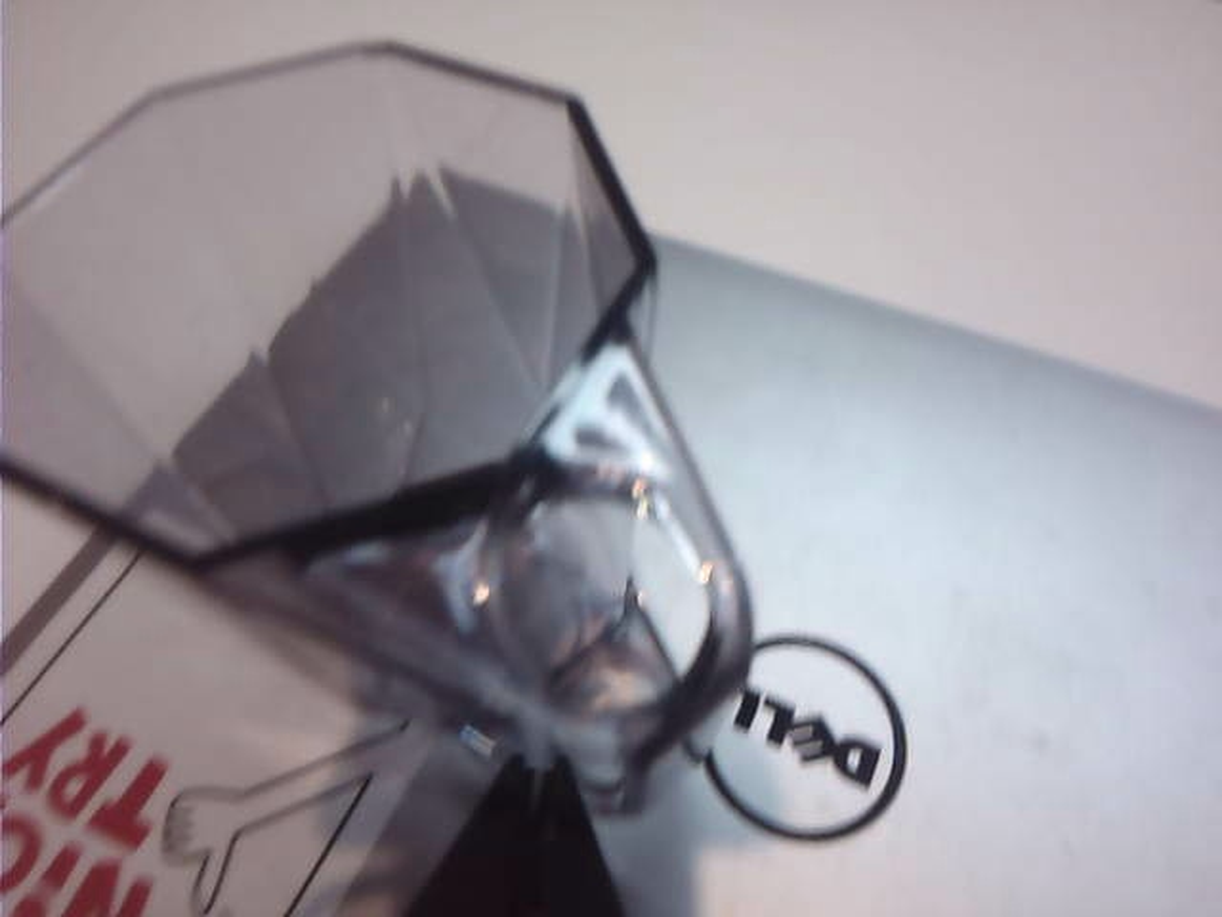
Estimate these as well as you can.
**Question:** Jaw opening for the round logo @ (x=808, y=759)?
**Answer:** 33mm

